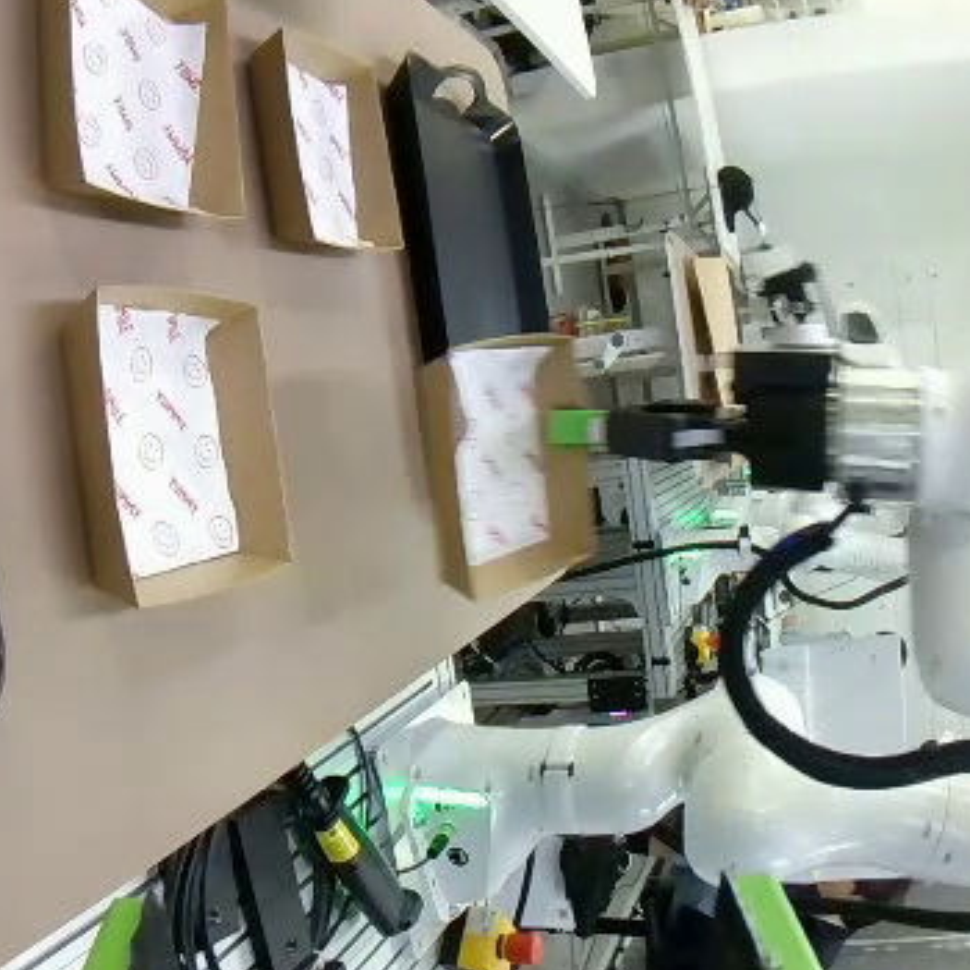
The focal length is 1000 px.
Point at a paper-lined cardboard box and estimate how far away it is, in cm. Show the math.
Position in the image: (245, 447)
Endpoints: (152, 288), (196, 593)
Size in pixels = √((196 - 152)² + (593 - 288)²) = 308 px
True size ≈ 15.5 cm
Depth = focal length · true size / size in pixels = 1000 · 15.5 / 308 = 50.3 cm
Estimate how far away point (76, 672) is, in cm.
41.9
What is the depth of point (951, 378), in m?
0.540
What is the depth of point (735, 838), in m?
0.856
